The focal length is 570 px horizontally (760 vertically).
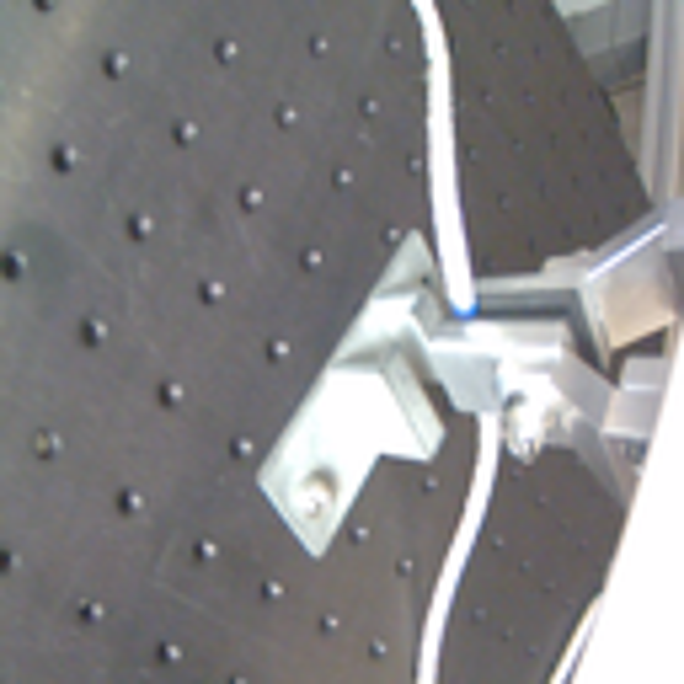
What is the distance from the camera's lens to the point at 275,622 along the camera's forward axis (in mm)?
169

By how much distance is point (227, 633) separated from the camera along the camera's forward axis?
0.522ft

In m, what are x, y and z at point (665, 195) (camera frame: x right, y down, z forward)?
(0.275, -0.096, 0.423)

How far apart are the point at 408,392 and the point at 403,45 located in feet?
0.344

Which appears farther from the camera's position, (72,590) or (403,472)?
(403,472)

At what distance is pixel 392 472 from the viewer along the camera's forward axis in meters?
0.198

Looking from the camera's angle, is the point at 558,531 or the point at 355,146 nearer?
the point at 355,146

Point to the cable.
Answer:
[456,243]

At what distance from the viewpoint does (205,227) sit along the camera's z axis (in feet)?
0.518

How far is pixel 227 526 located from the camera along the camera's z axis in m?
0.160

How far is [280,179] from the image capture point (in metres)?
0.173

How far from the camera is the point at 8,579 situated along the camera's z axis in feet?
0.405

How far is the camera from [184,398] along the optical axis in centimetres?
15.3

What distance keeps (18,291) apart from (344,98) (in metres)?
0.115

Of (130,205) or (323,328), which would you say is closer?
(130,205)

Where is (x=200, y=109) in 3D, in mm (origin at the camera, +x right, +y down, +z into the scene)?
(-40, -52, 157)

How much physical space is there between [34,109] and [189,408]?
0.074 meters

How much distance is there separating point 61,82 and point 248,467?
0.319ft
